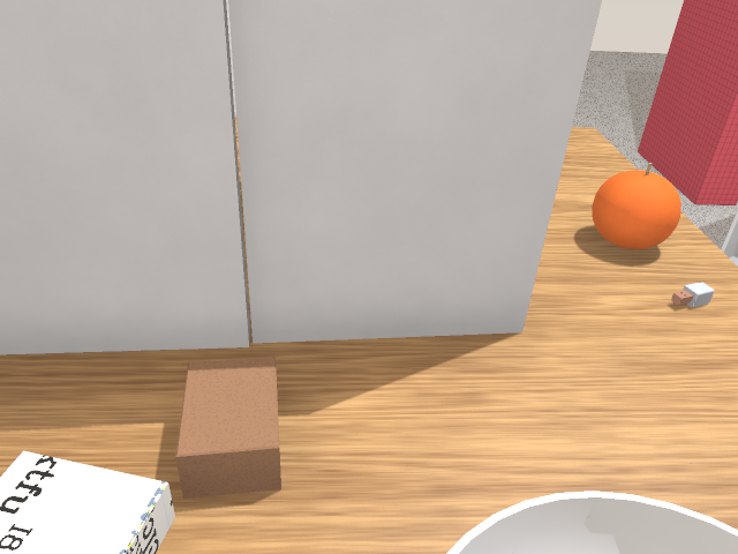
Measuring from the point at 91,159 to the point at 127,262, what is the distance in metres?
0.062

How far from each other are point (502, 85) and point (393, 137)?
63 mm

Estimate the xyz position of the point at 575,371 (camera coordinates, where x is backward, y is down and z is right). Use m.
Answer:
(-0.386, 0.060, 0.131)

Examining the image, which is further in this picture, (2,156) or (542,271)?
(542,271)

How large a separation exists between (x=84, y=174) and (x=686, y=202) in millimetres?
2643

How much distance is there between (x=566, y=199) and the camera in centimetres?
59.9

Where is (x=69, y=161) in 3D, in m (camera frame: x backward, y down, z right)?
(-0.307, -0.058, -0.151)

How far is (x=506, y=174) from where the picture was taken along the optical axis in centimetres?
34.8

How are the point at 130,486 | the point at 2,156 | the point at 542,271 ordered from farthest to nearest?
the point at 542,271, the point at 2,156, the point at 130,486

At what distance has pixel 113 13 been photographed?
27.2 cm

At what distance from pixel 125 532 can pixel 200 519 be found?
0.043 m

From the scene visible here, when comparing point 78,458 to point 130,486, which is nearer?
point 130,486

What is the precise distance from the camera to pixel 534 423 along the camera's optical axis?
34.7 cm

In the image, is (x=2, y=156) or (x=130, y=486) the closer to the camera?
(x=130, y=486)

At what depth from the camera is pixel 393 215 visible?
354 mm

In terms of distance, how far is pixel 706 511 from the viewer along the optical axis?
0.302 m

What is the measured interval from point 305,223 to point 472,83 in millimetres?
119

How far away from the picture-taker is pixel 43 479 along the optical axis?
268 millimetres

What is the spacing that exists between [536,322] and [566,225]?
16.0 cm

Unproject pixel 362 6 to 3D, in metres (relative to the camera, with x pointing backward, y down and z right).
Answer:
(-0.290, -0.129, -0.003)

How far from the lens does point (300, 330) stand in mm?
392

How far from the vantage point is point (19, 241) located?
1.077 feet

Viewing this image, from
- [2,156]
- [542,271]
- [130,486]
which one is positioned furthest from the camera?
[542,271]
